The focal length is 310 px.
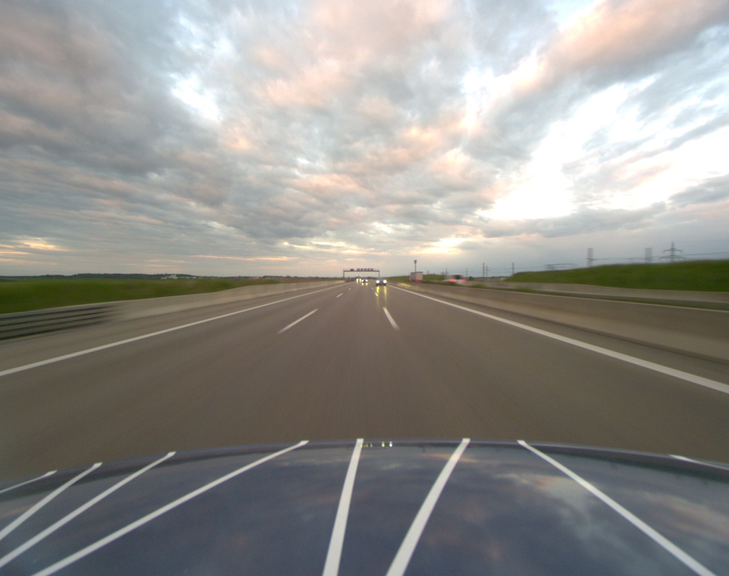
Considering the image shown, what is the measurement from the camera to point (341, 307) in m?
17.9

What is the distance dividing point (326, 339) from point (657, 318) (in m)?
7.35

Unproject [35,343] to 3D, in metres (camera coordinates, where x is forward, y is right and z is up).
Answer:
(9.20, -9.77, -1.64)

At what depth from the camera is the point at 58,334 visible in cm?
1001

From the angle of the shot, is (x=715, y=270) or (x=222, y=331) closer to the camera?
(x=222, y=331)

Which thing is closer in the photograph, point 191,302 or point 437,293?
point 191,302

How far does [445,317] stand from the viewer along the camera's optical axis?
12.5 m

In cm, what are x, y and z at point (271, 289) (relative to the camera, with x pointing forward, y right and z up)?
(3282, -982, -14)

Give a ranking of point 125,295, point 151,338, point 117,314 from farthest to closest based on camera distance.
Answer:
1. point 125,295
2. point 117,314
3. point 151,338

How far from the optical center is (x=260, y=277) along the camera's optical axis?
146ft

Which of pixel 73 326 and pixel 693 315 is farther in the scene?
pixel 73 326

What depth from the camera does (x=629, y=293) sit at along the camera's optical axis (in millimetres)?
28902

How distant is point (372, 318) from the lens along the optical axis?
41.8ft

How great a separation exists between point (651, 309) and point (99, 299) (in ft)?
69.5

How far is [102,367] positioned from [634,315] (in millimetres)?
11305

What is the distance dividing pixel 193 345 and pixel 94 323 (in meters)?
6.19

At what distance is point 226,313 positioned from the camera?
1639 cm

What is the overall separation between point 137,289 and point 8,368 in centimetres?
1337

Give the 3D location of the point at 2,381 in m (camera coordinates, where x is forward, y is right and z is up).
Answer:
(5.60, -6.53, -1.68)

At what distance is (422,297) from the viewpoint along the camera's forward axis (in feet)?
79.1

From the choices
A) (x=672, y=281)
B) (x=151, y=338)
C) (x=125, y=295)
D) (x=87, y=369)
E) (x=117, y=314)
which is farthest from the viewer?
(x=672, y=281)

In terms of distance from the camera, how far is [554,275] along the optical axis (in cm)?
4907

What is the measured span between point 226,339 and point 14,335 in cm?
609
